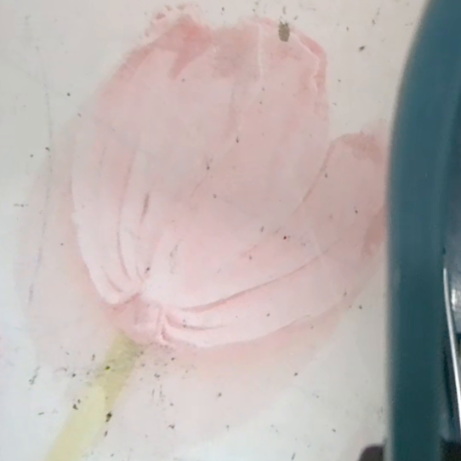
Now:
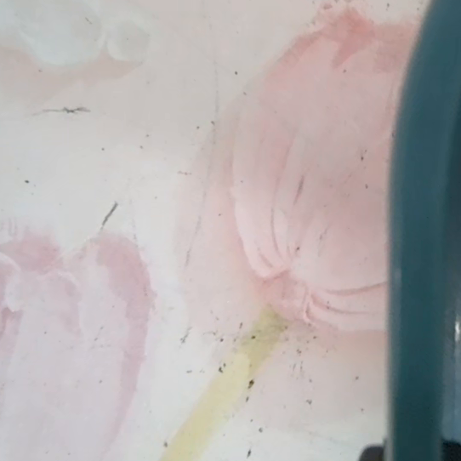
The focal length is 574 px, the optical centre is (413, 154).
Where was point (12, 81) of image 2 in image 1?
out of view
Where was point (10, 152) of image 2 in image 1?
out of view
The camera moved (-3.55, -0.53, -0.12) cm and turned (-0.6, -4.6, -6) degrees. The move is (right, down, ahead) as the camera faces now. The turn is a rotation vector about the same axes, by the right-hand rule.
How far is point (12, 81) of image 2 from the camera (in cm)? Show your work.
Match in image 1: out of view, so can't triangulate
Depth by eye ≈ 21.2 cm
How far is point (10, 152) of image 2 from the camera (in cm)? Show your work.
Match in image 1: out of view, so can't triangulate
Depth by eye ≈ 20.9 cm
